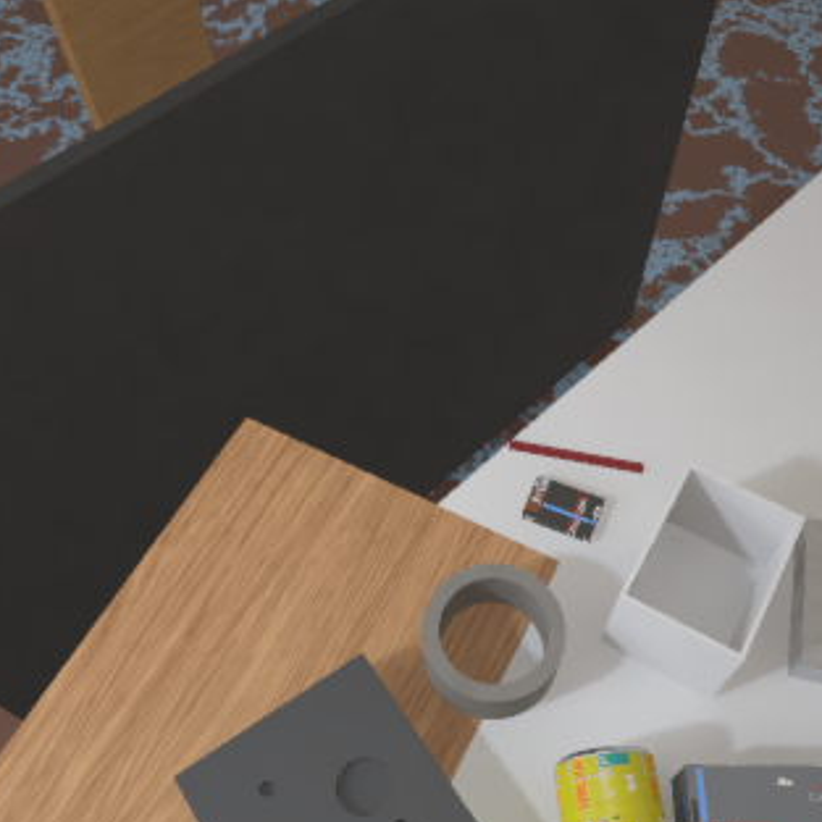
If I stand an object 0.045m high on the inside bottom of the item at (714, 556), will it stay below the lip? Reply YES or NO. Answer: YES.
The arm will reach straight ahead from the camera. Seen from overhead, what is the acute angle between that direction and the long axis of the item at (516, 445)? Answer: 74°.
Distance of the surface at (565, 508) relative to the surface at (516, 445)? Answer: 0.071m.
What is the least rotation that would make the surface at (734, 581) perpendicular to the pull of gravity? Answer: 0°.
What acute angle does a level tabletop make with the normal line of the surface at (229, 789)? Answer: 90°.
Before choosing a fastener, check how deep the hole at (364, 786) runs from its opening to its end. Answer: 0.006m.
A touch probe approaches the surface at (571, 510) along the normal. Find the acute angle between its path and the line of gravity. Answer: 0°.
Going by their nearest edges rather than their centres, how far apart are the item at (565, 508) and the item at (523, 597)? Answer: 0.060m.
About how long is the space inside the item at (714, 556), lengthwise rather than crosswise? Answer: 0.109m.
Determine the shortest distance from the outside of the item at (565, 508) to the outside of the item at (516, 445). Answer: 0.023m.
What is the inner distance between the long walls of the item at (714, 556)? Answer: 0.080m.
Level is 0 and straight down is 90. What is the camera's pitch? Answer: 58°.
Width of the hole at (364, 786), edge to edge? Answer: 0.037m.
